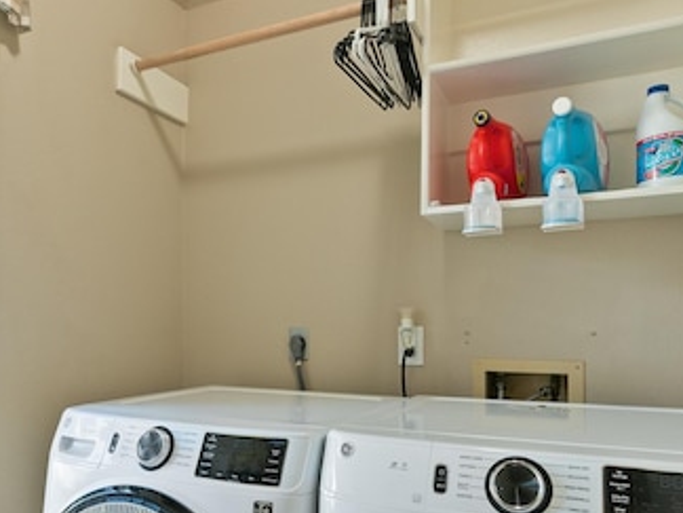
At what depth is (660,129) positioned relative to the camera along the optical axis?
1465 mm

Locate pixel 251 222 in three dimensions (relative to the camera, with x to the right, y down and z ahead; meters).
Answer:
(-0.31, -0.11, 2.10)

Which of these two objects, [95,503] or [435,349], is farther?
[435,349]

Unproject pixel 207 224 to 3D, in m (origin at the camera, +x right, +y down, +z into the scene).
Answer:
(-0.48, -0.11, 2.17)

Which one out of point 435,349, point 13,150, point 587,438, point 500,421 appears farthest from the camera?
point 435,349

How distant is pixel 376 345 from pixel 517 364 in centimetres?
40

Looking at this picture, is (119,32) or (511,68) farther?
(119,32)

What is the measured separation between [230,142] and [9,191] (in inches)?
32.8

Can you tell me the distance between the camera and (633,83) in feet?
5.61

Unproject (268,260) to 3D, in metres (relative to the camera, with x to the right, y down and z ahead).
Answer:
(-0.25, 0.02, 2.06)

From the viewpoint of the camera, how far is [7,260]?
1.48 meters

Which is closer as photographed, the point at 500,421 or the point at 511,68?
the point at 500,421

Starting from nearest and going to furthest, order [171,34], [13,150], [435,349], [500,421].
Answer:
1. [500,421]
2. [13,150]
3. [435,349]
4. [171,34]

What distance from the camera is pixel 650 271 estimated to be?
5.55 ft

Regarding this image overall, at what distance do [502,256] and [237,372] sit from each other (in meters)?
0.91

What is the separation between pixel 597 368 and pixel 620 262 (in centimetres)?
28

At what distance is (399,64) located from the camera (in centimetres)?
165

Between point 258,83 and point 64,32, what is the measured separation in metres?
0.64

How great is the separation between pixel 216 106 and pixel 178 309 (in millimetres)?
716

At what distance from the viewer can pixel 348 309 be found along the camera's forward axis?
1.95 meters

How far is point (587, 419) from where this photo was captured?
1297 mm

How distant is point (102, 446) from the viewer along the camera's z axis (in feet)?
4.03

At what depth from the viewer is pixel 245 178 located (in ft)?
6.99
